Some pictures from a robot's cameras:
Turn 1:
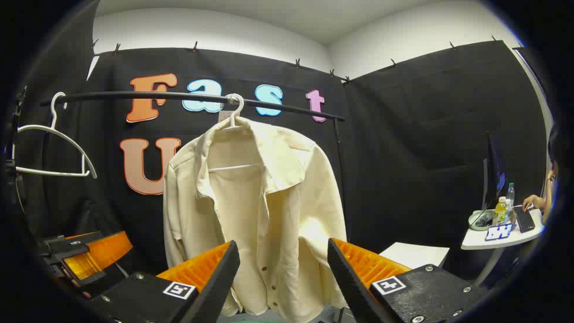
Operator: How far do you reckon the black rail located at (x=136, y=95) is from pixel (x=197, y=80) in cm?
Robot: It comes to 74.6 centimeters.
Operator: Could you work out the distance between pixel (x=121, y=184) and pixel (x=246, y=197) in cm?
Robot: I'd say 79.2 centimeters.
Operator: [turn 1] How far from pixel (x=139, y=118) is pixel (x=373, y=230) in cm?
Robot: The distance is about 190.4 centimeters.
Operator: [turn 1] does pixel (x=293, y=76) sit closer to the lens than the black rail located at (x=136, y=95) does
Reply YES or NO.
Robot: NO.
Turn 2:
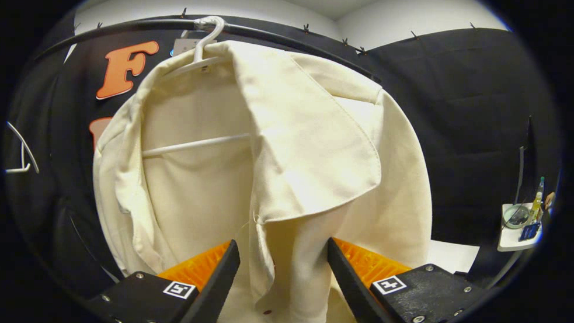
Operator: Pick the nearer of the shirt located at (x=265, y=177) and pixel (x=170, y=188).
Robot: The shirt located at (x=265, y=177) sits closer.
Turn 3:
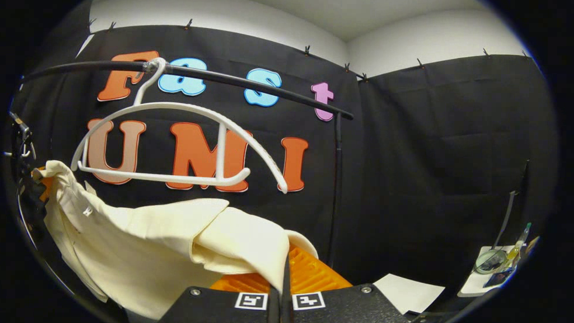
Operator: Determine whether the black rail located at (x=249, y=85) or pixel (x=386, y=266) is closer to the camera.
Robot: I'd say the black rail located at (x=249, y=85).
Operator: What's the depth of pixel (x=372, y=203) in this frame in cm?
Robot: Looks like 120.8 centimeters.
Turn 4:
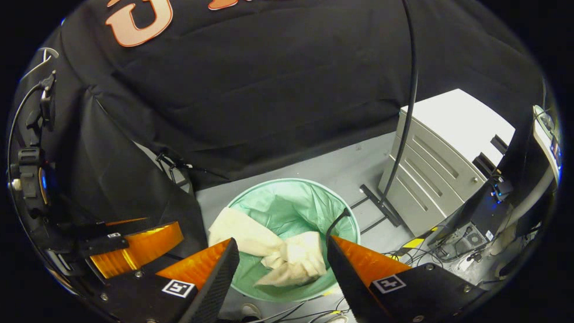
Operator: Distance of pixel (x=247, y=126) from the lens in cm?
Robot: Close to 83.8 centimeters.
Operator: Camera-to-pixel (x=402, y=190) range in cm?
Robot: Pixel (x=402, y=190) sits about 67.8 centimeters away.
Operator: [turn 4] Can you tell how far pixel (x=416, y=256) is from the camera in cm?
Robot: It's about 57.3 centimeters away.
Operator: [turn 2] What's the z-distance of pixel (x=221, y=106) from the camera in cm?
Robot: 18.1 centimeters or so.
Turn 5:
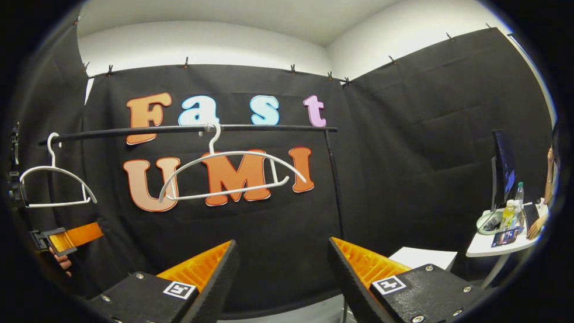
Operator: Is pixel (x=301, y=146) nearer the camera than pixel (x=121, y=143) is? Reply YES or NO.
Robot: NO.
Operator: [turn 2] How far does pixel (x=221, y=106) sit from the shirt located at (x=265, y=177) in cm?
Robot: I'd say 11.4 centimeters.
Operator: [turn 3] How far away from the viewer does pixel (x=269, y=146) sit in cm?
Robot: Looks like 95.8 centimeters.
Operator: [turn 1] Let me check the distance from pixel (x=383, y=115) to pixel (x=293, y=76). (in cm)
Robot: My estimate is 81.5 centimeters.
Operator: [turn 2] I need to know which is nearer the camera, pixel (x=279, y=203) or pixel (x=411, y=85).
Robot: Pixel (x=279, y=203), by the look of it.
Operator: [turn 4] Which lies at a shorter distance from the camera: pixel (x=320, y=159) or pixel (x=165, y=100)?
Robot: It looks like pixel (x=165, y=100) is nearer.
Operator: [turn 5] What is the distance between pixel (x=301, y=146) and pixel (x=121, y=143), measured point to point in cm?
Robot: Around 114.5 centimeters.
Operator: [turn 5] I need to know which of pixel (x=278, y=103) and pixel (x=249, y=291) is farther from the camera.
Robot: Pixel (x=278, y=103), by depth.
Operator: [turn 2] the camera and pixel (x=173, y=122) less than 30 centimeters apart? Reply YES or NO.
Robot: YES.
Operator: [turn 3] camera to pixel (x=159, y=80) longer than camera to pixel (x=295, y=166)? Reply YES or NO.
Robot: NO.
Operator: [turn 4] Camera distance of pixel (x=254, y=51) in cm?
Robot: Approximately 60.4 centimeters.
